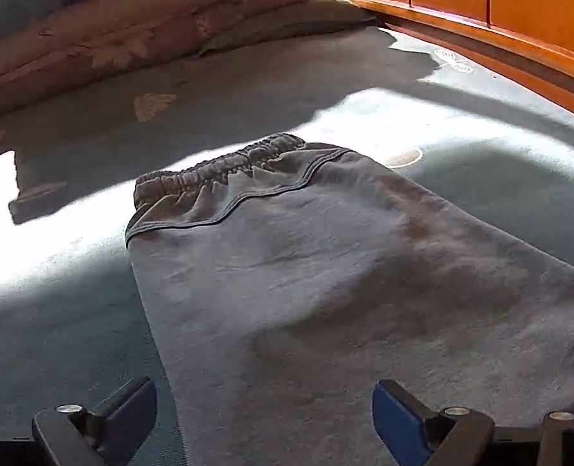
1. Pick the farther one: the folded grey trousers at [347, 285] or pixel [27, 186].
pixel [27, 186]
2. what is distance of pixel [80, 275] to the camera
37.3 centimetres
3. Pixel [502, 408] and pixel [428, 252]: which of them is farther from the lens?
pixel [428, 252]
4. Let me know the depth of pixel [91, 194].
49.5 centimetres
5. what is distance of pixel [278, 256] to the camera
29.7 centimetres
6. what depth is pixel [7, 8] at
80.7 centimetres
